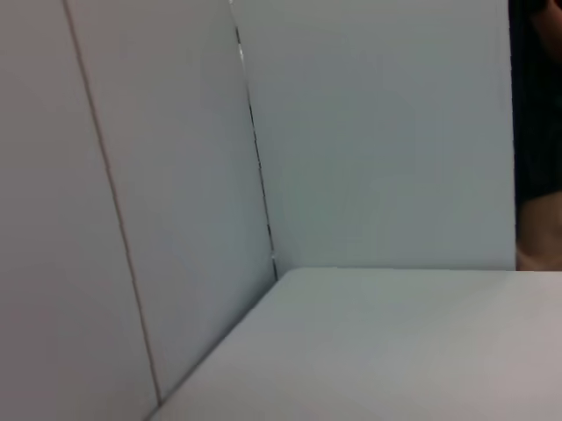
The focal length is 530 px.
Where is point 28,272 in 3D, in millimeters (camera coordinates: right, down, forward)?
(-208, 51, 457)

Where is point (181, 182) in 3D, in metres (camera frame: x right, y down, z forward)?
(-0.116, -0.037, 0.662)

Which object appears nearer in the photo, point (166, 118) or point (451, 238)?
point (166, 118)

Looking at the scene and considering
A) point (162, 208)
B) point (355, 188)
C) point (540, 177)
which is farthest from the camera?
point (540, 177)

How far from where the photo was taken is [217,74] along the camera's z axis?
76.2 centimetres

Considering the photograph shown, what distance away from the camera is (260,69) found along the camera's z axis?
84.2 cm

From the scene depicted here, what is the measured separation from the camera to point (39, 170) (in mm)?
455

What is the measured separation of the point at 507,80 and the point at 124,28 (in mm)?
504

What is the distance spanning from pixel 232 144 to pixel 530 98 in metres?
0.955

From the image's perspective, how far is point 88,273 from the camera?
1.682 ft

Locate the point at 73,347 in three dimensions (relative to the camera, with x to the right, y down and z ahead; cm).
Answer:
(-18.7, 12.5, 49.9)

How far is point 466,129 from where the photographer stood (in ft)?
2.538

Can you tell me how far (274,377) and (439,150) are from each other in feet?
1.352

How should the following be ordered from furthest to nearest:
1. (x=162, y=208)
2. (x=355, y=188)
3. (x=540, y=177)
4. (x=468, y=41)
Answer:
(x=540, y=177)
(x=355, y=188)
(x=468, y=41)
(x=162, y=208)

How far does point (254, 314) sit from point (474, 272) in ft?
1.126

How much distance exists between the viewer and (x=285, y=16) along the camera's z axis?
801 millimetres

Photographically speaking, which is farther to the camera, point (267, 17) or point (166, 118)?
point (267, 17)

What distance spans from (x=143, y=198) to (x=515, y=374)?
43.9 cm

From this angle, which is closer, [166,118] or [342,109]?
[166,118]

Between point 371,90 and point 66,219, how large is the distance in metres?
0.492

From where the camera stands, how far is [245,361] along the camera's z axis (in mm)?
666

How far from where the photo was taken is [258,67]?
2.761 feet

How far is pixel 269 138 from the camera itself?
87.6 centimetres
